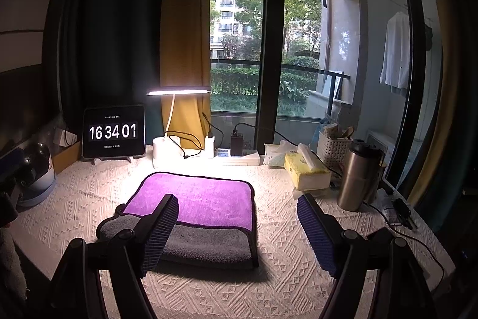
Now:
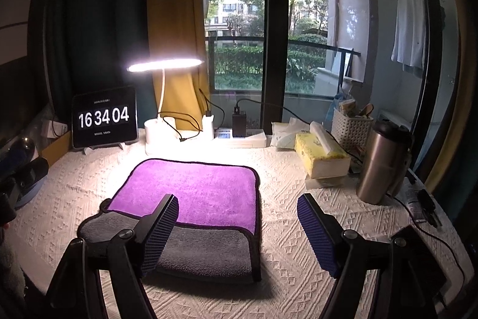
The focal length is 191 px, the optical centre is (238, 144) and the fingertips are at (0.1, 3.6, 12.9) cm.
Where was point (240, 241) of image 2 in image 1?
[241, 237]
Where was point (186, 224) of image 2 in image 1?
[195, 224]
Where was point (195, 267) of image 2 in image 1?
[206, 256]
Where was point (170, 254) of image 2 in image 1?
[184, 246]
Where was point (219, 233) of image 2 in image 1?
[223, 231]
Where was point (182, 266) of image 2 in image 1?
[195, 255]
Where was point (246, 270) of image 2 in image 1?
[247, 256]
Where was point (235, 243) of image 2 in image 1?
[236, 239]
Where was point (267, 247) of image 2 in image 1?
[262, 242]
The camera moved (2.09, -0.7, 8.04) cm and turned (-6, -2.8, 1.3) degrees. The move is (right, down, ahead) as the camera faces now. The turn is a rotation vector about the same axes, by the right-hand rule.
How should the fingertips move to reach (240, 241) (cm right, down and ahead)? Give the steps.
Same point in image 1: (241, 237)
Lens distortion: small
Without the rotation = (241, 237) rotated by (6, 2.8, -1.3) degrees = (252, 213)
Shift in y = 213 - 241 = -28 px
Pixels from centre = 213 - 144 = 69 px
Depth = (focal length · move down - pixels from centre · move ahead) / shift = (191 · (-0.7) - 69 · 8.04) / (-28) = (-133.7 - 554.76) / (-28) = -688.46 / (-28) = 24.6 cm
Right of the camera ≈ 0.4 cm
Down from the camera ≈ 13.9 cm
Offset = (right, down, depth) - fingertips = (0.4, 13.9, 24.6) - (0.1, 3.6, 12.9) = (0.3, 10.3, 11.7) cm
Between the fingers? no
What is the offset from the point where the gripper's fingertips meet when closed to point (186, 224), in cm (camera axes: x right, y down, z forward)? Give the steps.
Same point in image 1: (195, 224)
Lens distortion: small
Without the rotation = (195, 224) rotated by (6, 2.8, -1.3) degrees = (208, 202)
Shift in x = 208 - 186 = 22 px
Pixels from centre = 208 - 238 = -30 px
Depth = (focal length · move right - pixels from centre · move ahead) / shift = (191 · 2.09 - (-30) · 8.04) / 22 = (399.19 - (-241.2)) / 22 = 640.39 / 22 = 29.1 cm
Right of the camera ≈ -8.6 cm
Down from the camera ≈ 13.4 cm
Offset = (right, down, depth) - fingertips = (-8.6, 13.4, 29.1) - (0.1, 3.6, 12.9) = (-8.7, 9.8, 16.2) cm
Between the fingers? no
